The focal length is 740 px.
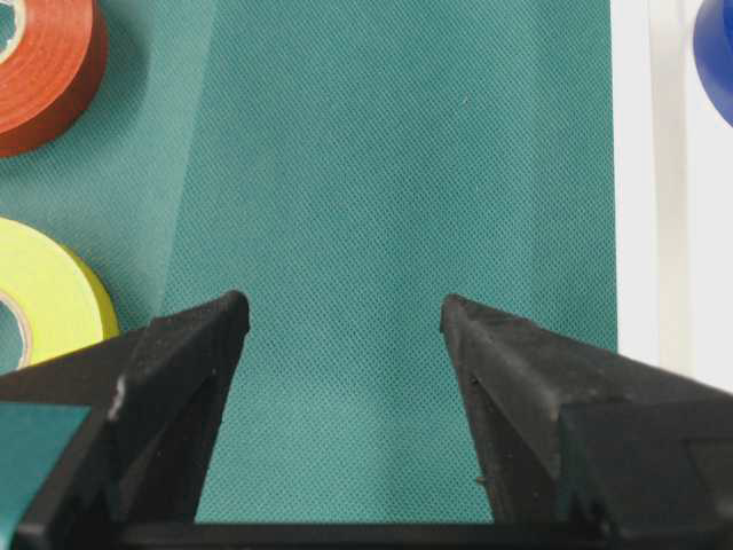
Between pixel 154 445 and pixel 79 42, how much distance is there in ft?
0.47

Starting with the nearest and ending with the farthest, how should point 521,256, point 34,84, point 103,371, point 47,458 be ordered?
point 47,458 < point 103,371 < point 34,84 < point 521,256

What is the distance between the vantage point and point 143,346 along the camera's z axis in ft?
0.37

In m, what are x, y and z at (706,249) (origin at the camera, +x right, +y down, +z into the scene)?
(0.111, -0.012, 0.239)

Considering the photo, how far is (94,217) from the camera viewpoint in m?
0.23

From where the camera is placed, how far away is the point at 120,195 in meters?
0.23

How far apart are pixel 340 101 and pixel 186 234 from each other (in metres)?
0.07

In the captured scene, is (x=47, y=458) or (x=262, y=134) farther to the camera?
(x=262, y=134)

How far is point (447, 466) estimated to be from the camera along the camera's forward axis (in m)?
0.22

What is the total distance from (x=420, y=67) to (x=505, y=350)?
0.15 metres

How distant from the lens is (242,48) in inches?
9.56

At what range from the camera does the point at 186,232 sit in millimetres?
231

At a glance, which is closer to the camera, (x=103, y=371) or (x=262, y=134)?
(x=103, y=371)

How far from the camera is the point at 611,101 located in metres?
0.25

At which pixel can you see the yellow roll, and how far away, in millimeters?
(46, 292), 204 millimeters

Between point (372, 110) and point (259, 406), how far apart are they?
101mm

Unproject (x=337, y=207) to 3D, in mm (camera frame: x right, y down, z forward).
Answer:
(-8, -25, 236)

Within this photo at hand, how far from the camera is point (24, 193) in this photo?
0.751ft
